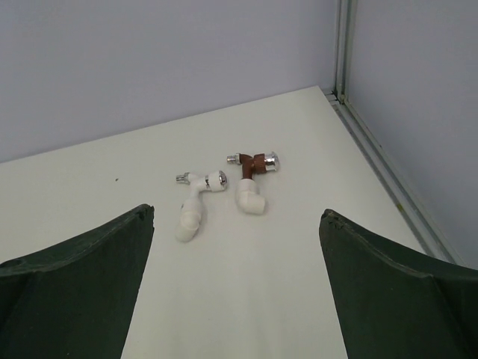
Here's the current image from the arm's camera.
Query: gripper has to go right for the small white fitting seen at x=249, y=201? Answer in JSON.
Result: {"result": true}
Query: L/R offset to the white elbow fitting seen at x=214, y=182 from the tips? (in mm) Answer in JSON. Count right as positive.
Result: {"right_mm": -47}
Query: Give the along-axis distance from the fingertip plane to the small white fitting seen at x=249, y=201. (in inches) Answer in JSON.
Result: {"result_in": 8.1}
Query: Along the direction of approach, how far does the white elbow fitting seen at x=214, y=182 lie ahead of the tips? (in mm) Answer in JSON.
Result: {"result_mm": 267}
